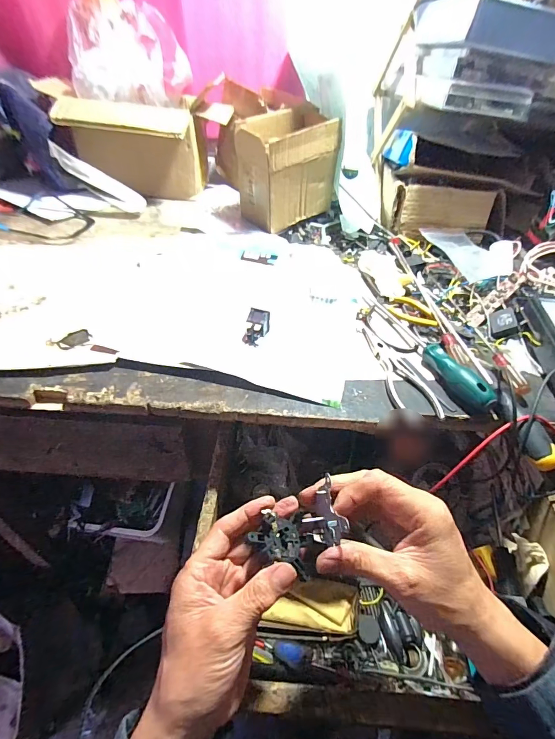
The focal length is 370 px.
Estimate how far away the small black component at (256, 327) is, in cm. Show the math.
Edges: (261, 309), (253, 346)
Actual size ≈ 4.5 cm
Apparent size = sqrt((261 - 253)^2 + (346 - 309)^2) = 38 px
Depth = focal length * actual size / apparent size = 370 * 4.5 / 38 = 43.8 cm
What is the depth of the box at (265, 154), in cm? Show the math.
Edges: (221, 74), (295, 224)
Actual size ≈ 28.2 cm
Apparent size = sqrt((295 - 221)^2 + (224 - 74)^2) = 167 px
Depth = focal length * actual size / apparent size = 370 * 28.2 / 167 = 62.5 cm
